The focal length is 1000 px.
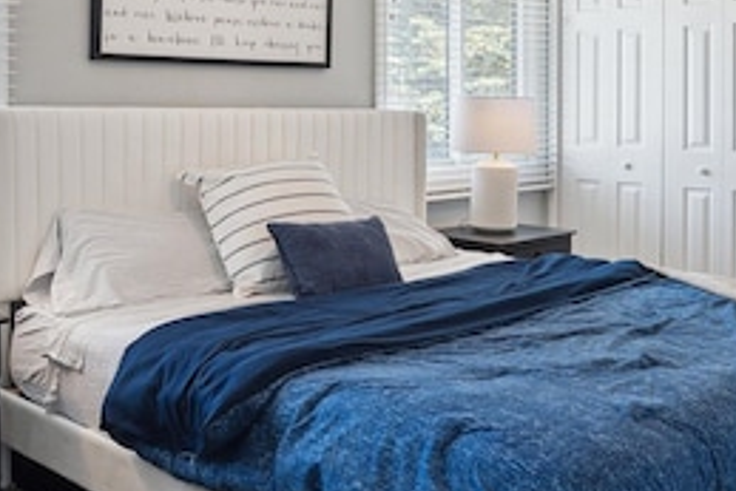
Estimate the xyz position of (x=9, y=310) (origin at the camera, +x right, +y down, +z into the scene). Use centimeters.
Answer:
(-114, 20, 318)

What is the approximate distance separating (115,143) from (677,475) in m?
2.24

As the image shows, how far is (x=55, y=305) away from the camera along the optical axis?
3.05 m

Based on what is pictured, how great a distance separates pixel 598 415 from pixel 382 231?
64.1 inches

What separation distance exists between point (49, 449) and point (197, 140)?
1.25m

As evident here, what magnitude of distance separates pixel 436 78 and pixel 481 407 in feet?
10.3

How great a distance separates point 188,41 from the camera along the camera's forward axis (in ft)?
12.6

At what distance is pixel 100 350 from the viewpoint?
277 centimetres

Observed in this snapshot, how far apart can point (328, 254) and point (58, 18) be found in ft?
4.23

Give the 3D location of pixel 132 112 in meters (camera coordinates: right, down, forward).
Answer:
(-0.85, -0.48, 3.52)

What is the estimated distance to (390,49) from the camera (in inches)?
184

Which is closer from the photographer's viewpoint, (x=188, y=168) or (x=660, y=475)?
(x=660, y=475)

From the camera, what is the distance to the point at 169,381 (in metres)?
2.47

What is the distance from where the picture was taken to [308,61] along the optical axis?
4.27 metres

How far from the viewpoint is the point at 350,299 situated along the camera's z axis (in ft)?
10.1

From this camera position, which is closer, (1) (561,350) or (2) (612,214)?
(1) (561,350)

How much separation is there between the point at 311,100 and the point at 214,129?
2.25ft

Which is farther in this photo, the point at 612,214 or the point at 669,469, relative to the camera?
the point at 612,214

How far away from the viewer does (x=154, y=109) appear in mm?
3613

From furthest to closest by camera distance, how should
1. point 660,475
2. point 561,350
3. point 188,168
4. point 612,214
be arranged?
point 612,214 > point 188,168 > point 561,350 > point 660,475

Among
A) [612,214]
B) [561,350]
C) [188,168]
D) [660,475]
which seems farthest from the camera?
[612,214]

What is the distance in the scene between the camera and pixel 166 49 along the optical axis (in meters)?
3.75

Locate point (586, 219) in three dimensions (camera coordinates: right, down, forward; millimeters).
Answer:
(1191, -152, 5501)
